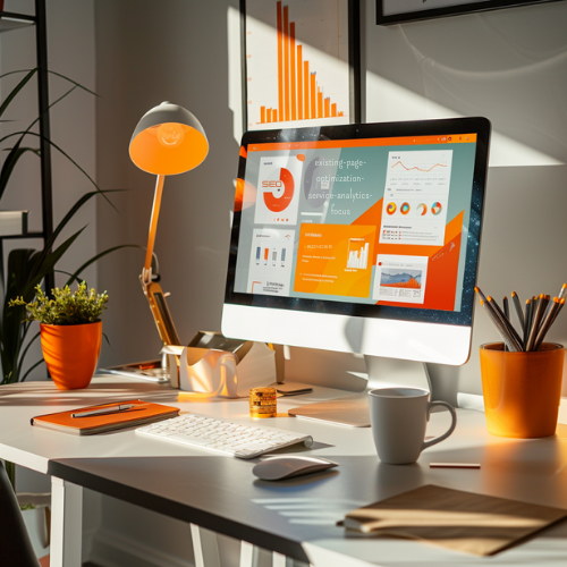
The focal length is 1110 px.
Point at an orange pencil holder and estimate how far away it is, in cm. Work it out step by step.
Location: (522, 390)
Edges: (521, 438), (522, 353)
Span in pixels = √((522 - 521)² + (438 - 353)²) = 85 px
Physical span ≈ 13.4 cm
Depth = focal length · physical span / span in pixels = 1110 · 13.4 / 85 = 175.0 cm
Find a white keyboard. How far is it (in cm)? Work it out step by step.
Location: (222, 436)
Edges: (136, 429), (311, 445)
Span in pixels = √((311 - 136)² + (445 - 429)²) = 176 px
Physical span ≈ 27.3 cm
Depth = focal length · physical span / span in pixels = 1110 · 27.3 / 176 = 172.2 cm
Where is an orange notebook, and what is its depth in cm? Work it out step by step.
Location: (106, 417)
Edges: (32, 424), (178, 409)
Span in pixels = √((178 - 32)² + (424 - 409)²) = 147 px
Physical span ≈ 24.3 cm
Depth = focal length · physical span / span in pixels = 1110 · 24.3 / 147 = 183.5 cm
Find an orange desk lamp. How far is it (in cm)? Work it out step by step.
Location: (163, 159)
Edges: (163, 343), (168, 102)
Span in pixels = √((168 - 163)² + (343 - 102)²) = 241 px
Physical span ≈ 48.4 cm
Depth = focal length · physical span / span in pixels = 1110 · 48.4 / 241 = 222.9 cm
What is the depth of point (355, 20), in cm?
210.4
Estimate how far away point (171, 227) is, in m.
2.557
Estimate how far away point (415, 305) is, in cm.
182.3
